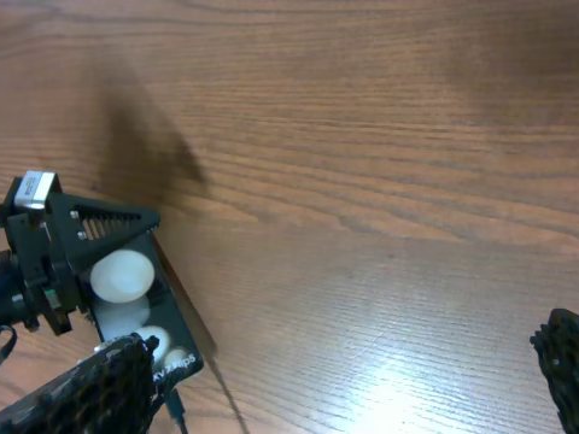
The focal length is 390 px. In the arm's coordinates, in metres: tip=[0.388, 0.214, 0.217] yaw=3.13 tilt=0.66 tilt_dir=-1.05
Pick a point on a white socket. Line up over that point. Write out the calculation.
White socket: at (122, 276)
Spot straight below the gripper: (439, 297)
Gap right in the image ≈ -0.247 m
Gap up in the image ≈ 0.013 m
Image right, in the arm's axes = (cos(yaw), sin(yaw)) = (cos(3.13), sin(3.13)) = (-1.000, 0.012)
Image up, in the arm's axes = (-sin(yaw), cos(yaw)) = (-0.012, -1.000)
Move = gap right × image right + gap up × image up = -0.247 × (-1.000, 0.012) + 0.013 × (-0.012, -1.000) = (0.247, -0.016) m
New position = tip + move = (0.388, 0.214) + (0.247, -0.016) = (0.635, 0.198) m
Distance to move = √(0.247² + (-0.016)²) = 0.248 m
Lined up before moving (within 0.02 m)? 0.248 ≥ 0.02, so no
